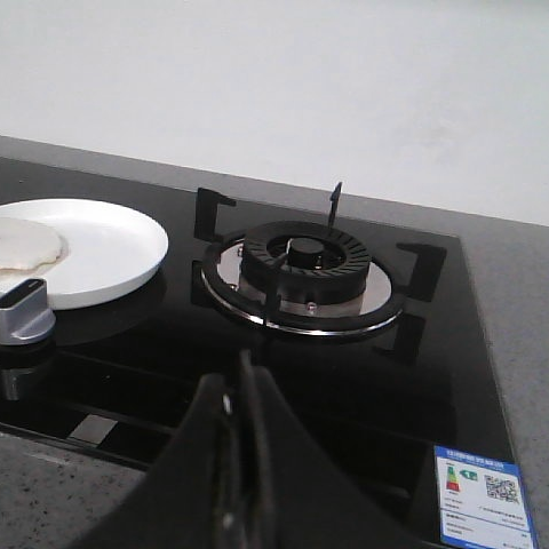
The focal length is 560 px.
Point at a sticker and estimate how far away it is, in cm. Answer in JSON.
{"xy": [482, 498], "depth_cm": 30.0}
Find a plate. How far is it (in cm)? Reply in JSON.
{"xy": [110, 245], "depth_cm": 51.7}
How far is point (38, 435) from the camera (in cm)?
31.7
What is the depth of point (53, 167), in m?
0.71
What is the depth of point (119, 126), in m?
0.78
